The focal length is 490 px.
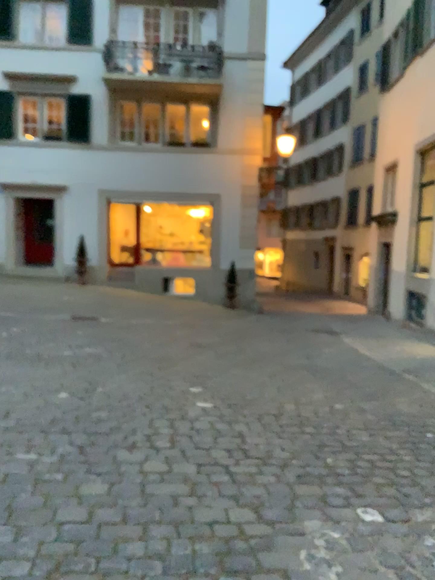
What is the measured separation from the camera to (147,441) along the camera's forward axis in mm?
3309

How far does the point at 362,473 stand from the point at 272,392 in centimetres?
181

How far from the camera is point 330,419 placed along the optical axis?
166 inches

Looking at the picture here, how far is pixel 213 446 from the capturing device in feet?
11.0

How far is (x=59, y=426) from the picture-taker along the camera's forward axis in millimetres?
3445

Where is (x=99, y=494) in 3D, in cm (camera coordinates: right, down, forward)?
(-61, 109, 253)

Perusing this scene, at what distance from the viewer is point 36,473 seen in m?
2.70

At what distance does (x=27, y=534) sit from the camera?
2.15 metres

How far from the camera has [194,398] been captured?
443 cm

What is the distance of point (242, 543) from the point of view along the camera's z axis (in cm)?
220

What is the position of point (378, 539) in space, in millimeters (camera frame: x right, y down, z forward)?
(790, 1248, 2377)

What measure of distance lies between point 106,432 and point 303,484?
1.40 metres

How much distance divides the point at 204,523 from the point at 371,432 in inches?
81.9

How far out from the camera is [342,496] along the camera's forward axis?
277 cm

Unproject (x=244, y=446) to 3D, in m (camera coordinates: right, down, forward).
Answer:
(0.20, 1.14, 3.40)
